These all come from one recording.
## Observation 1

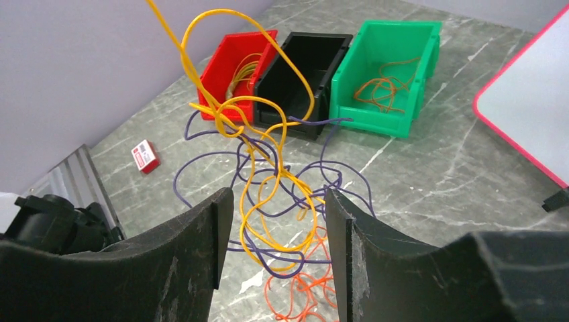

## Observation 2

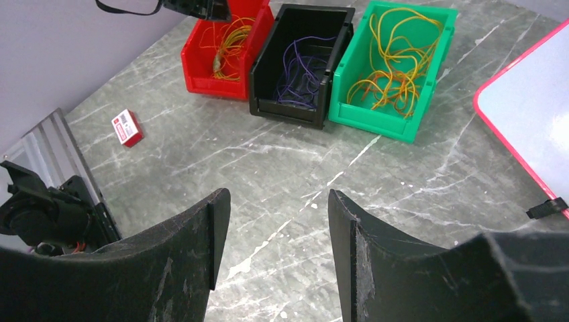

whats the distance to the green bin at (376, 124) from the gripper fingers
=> Approx. 0.278 metres
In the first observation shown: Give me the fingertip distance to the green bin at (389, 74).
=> Approx. 0.431 metres
